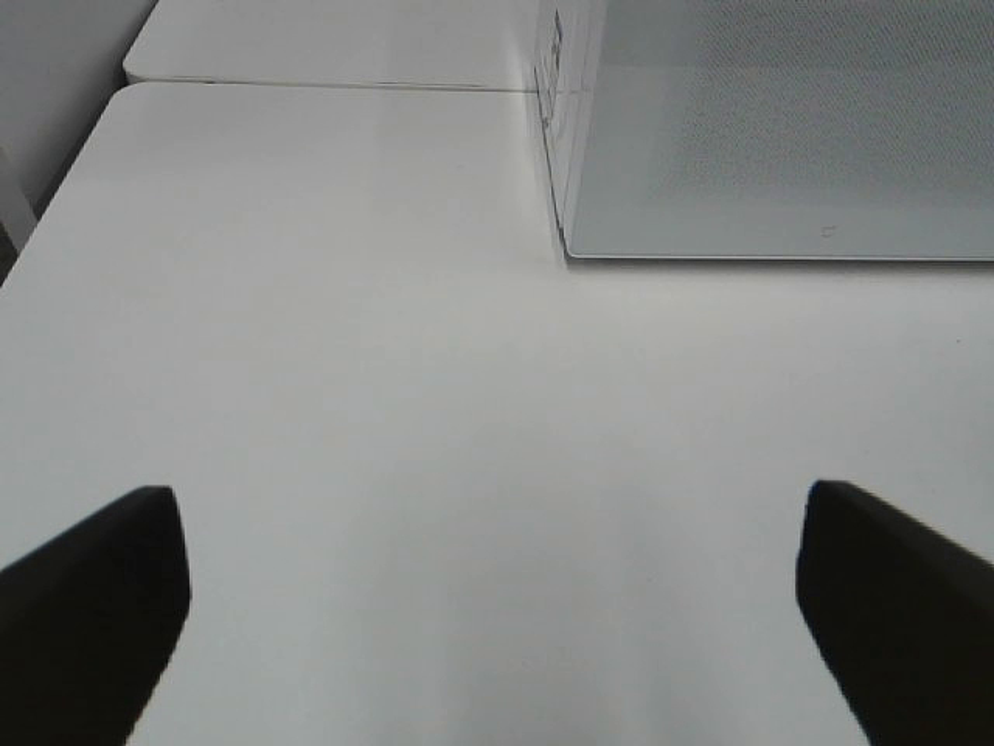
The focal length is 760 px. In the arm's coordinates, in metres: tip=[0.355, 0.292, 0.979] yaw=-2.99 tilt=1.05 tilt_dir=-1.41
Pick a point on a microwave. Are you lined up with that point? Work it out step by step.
Microwave: pixel (777, 140)
Where the gripper would land, going straight down: below the picture
Gap right in the picture: about 0.167 m
Gap up in the picture: about 0.323 m
Picture right, in the arm's axes = (cos(yaw), sin(yaw)) = (cos(-2.99), sin(-2.99)) = (-0.989, -0.151)
Picture up, in the arm's axes = (-sin(yaw), cos(yaw)) = (0.151, -0.989)
Move = gap right * picture right + gap up * picture up = 0.167 * (-0.989, -0.151) + 0.323 * (0.151, -0.989) = (-0.116, -0.345) m
Target = tip + move = (0.355, 0.292) + (-0.116, -0.345) = (0.239, -0.053) m
Length of the move = sqrt((-0.116)^2 + (-0.345)^2) = 0.364 m
Lined up (within 0.02 m)? 0.364 >= 0.02, so no
